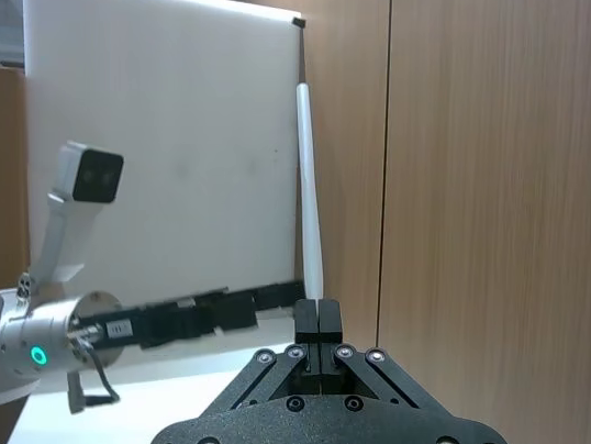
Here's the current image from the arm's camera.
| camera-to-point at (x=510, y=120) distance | 0.427 metres |
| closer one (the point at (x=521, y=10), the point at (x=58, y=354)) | the point at (x=58, y=354) |
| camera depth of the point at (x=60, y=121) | 0.780 metres |
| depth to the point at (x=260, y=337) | 0.882 metres |
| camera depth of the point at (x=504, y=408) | 0.448 metres |
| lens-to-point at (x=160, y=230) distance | 0.878 metres |
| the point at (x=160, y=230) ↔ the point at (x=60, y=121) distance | 0.274 metres |
